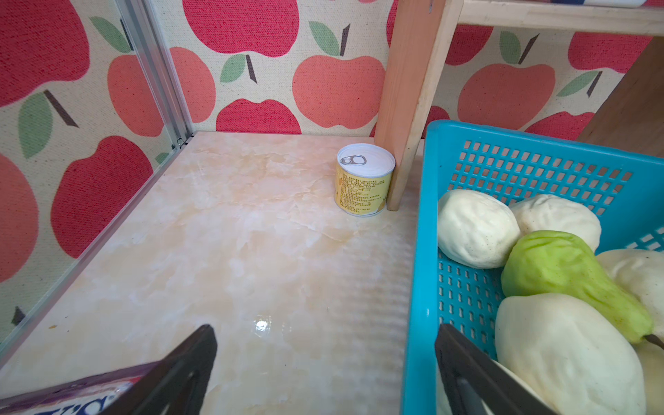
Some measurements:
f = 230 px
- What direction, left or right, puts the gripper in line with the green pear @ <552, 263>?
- Hmm, right.
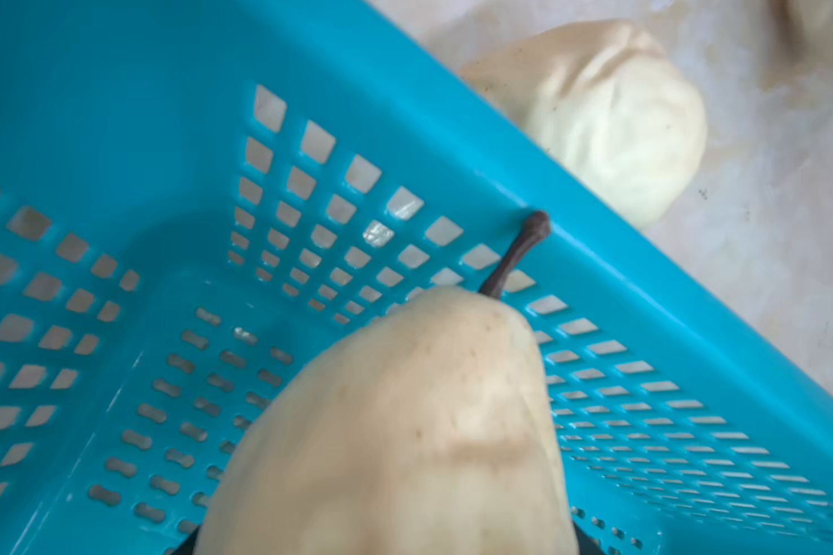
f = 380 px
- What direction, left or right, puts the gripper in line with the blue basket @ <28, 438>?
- Hmm, left.
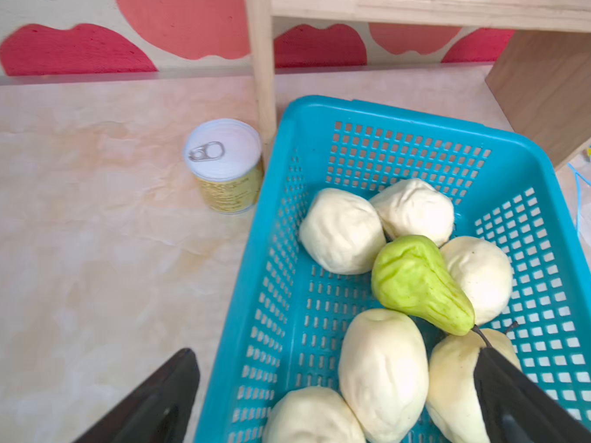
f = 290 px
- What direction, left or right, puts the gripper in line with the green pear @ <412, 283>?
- Hmm, right.
